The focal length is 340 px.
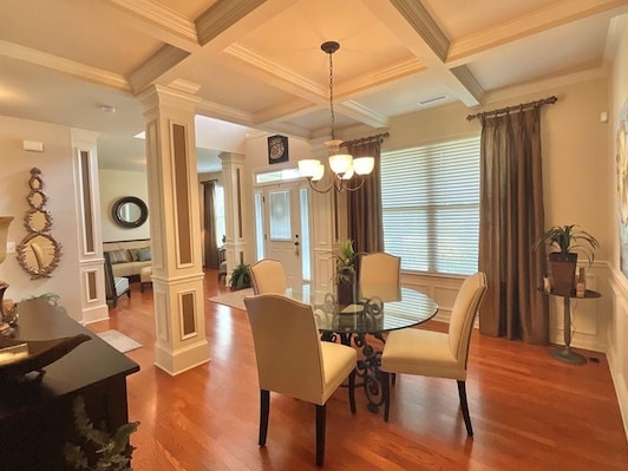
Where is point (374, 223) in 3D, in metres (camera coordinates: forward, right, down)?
(4.50, 0.81, -0.16)

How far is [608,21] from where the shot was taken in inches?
87.5

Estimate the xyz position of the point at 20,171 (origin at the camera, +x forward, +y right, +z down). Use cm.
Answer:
(396, -351, -77)

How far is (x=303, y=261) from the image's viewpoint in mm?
6047

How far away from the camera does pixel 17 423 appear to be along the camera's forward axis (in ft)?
2.94

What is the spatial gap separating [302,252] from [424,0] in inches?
179

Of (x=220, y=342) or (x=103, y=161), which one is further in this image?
(x=103, y=161)

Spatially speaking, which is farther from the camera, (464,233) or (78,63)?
(464,233)

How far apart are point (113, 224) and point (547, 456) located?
830 centimetres

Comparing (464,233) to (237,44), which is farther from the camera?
(464,233)

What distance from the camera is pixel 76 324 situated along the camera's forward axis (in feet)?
5.06

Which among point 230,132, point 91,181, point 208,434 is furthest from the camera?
point 230,132

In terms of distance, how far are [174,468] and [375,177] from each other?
366 cm

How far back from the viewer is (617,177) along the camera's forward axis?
2272 millimetres

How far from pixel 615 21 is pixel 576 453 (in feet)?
8.91

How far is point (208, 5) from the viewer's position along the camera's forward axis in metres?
1.90

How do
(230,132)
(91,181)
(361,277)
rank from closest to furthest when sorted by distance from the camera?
(361,277), (91,181), (230,132)

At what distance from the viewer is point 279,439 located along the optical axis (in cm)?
212

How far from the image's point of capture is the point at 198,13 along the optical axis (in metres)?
1.98

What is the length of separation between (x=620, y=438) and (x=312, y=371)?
188 centimetres

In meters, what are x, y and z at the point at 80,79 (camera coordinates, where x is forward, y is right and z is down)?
(2.59, -1.84, -1.23)

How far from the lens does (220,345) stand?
12.0 feet

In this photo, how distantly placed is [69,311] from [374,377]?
4.13 m
